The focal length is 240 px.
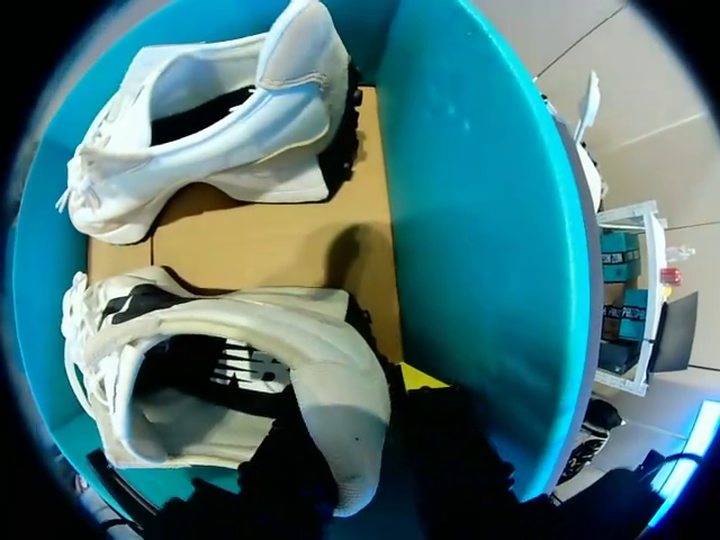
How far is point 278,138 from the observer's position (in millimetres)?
85

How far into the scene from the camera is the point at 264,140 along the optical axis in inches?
3.22

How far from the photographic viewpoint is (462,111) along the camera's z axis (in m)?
0.063

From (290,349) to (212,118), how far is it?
6.19 inches

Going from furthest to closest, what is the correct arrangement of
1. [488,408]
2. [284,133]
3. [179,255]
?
[179,255] > [284,133] > [488,408]

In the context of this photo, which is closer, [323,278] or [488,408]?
[488,408]

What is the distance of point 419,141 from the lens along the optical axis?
4.09 inches

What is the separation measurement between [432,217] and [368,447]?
95 millimetres

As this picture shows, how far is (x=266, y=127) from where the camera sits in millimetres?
75

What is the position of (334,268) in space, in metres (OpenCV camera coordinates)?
(-0.028, -0.006, 0.161)

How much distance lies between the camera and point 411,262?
0.137 meters

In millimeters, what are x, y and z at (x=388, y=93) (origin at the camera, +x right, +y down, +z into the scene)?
(9, -134, 136)

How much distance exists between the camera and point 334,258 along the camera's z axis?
162 millimetres

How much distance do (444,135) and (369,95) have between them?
0.142 m

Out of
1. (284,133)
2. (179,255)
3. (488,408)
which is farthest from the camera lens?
(179,255)

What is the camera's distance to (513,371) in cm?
5.6

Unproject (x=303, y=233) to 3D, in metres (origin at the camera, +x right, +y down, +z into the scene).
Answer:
(-0.051, -0.030, 0.158)

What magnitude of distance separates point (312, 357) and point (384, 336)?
0.097 m

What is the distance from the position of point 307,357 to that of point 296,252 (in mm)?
100

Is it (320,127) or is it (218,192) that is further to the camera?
(218,192)

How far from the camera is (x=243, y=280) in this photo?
0.150 m

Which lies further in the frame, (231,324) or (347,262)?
(347,262)

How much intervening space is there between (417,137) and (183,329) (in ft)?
0.452
